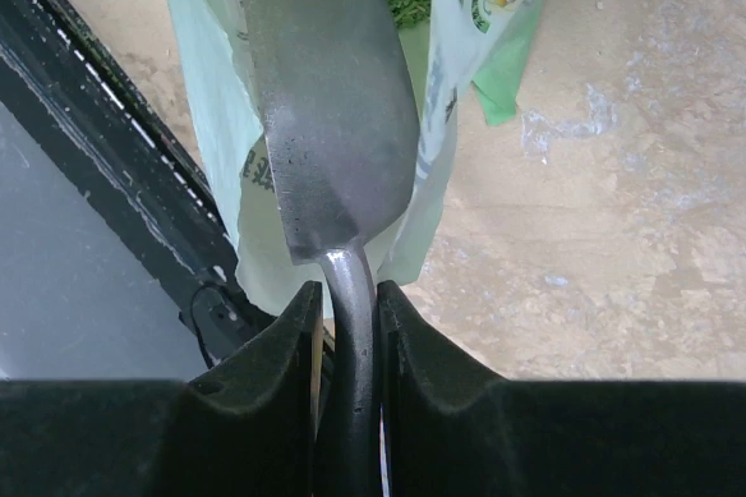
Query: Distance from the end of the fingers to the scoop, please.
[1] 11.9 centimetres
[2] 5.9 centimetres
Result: [2]
